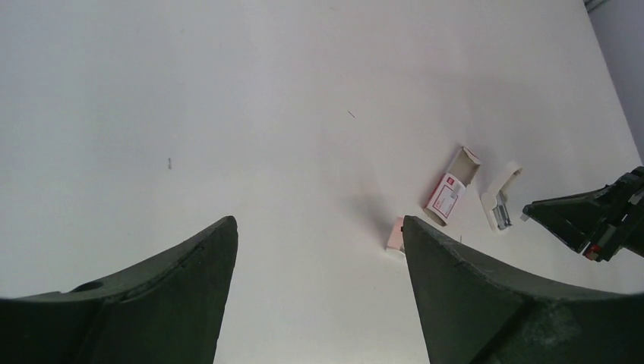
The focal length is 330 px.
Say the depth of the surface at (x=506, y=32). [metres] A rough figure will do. 0.62 m.
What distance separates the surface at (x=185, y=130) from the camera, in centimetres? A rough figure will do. 36 cm.
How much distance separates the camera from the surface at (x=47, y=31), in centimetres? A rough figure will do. 34 cm.
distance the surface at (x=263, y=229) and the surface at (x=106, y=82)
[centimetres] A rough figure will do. 23 cm.
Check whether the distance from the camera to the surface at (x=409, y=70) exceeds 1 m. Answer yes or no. No.
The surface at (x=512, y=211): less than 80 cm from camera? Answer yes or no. Yes.
